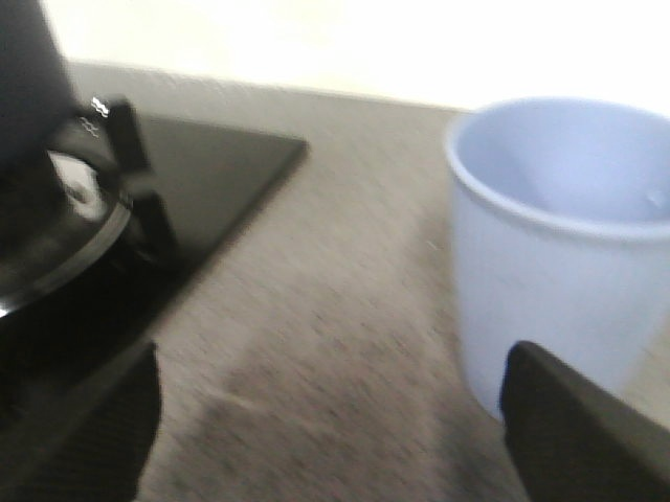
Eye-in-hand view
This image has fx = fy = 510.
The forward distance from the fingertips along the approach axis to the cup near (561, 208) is 9.2 centimeters.
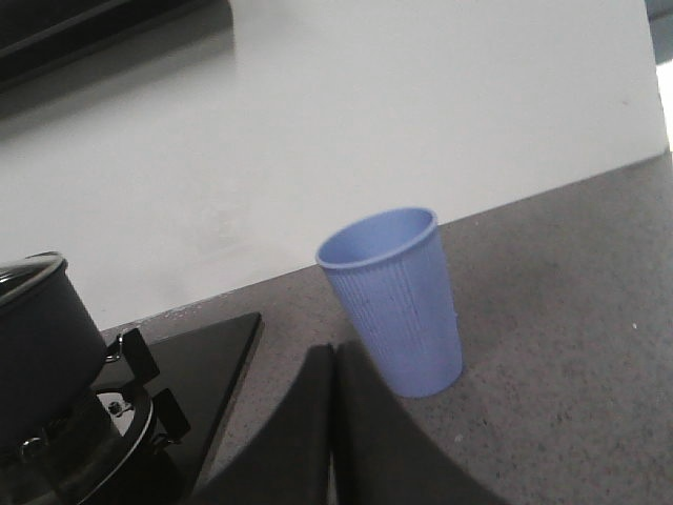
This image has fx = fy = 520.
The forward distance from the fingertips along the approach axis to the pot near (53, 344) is 20.4 centimeters.
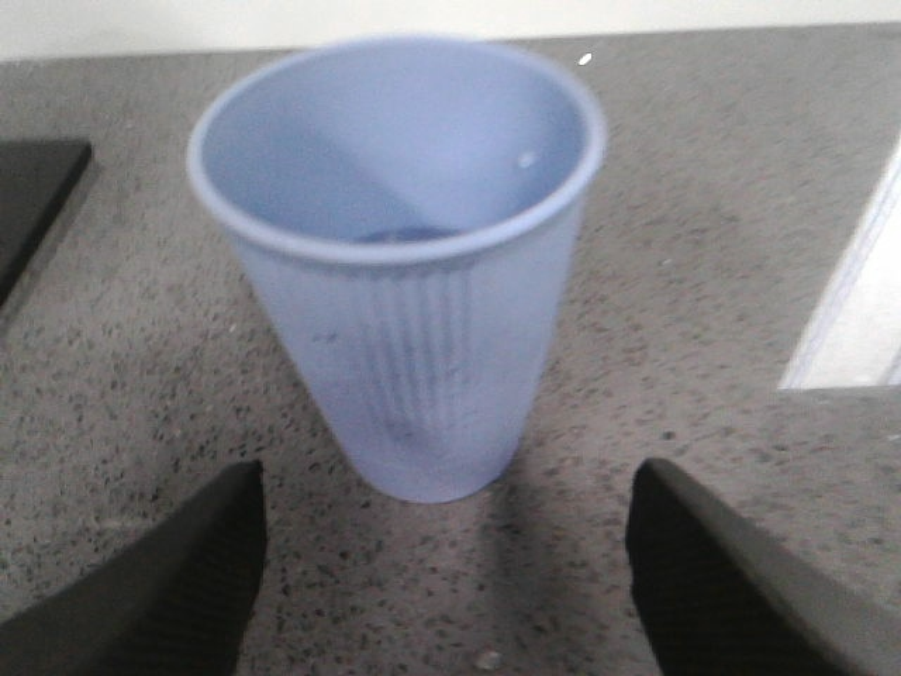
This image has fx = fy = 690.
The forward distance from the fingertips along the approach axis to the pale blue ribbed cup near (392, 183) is 8.9 centimeters.
